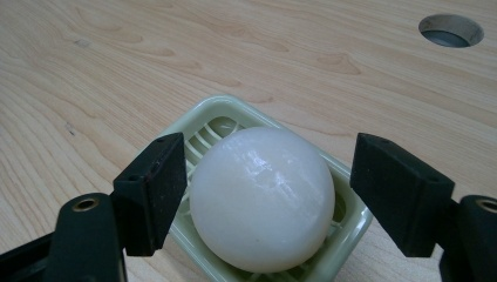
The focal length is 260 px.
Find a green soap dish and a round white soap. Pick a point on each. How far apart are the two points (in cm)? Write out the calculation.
Green soap dish: pixel (222, 114), depth ~ 17.3 cm
Round white soap: pixel (263, 190), depth ~ 10.6 cm
Gap in the image plane ~ 4.5 cm
Depth gap = 17.3 - 10.6 = 6.7 cm
Total distance = sqrt(gap in the image plane**2 + depth gap**2) = sqrt(4.5**2 + 6.7**2) = 8.1 cm
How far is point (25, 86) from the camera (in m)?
0.255
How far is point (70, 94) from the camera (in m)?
0.239
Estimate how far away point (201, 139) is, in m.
0.171
